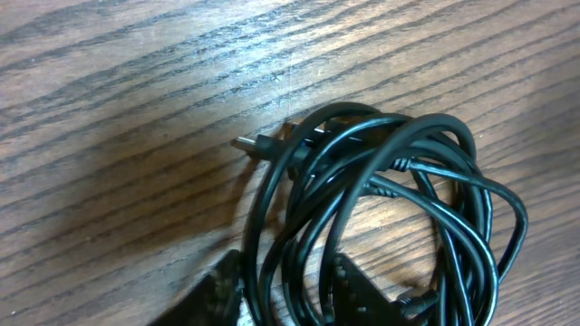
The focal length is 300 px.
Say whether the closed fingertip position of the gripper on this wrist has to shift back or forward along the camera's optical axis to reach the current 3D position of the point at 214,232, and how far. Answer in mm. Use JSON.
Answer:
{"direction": "forward", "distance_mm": 18}

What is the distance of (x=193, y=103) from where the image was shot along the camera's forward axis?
106 millimetres

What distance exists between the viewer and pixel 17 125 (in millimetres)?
93

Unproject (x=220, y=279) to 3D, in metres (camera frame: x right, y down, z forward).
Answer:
(-0.017, 0.028, 0.072)

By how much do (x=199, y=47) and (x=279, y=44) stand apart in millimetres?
29

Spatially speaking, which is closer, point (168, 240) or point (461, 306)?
point (168, 240)

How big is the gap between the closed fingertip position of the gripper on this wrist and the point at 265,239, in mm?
25

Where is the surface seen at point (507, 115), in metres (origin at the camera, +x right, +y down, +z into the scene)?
(0.110, -0.024, 0.147)

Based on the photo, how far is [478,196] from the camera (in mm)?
131

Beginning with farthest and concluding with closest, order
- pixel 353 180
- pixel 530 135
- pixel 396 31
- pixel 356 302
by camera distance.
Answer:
pixel 530 135 > pixel 396 31 > pixel 353 180 > pixel 356 302

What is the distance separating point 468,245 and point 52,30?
17.5 centimetres

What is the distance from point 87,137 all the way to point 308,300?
0.320ft

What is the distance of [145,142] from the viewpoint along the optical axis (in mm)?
103

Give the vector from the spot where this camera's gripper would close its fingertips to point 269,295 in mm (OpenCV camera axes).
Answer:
(-7, 15, 13)

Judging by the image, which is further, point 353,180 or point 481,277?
point 481,277

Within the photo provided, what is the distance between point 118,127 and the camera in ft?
0.330

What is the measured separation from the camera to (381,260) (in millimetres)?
136

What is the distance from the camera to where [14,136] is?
93mm

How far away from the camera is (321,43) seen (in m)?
0.117

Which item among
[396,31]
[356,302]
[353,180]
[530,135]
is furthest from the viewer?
[530,135]

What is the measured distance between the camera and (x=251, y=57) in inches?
4.33

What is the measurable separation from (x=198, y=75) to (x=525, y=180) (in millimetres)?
171

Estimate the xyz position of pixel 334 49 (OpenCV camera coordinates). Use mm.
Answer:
(18, -46, 119)

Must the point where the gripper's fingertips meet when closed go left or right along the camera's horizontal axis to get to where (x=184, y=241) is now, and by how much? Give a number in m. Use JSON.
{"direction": "left", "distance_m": 0.039}

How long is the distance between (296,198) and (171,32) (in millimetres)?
73

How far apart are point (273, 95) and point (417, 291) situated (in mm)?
116

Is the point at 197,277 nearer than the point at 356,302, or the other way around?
the point at 356,302
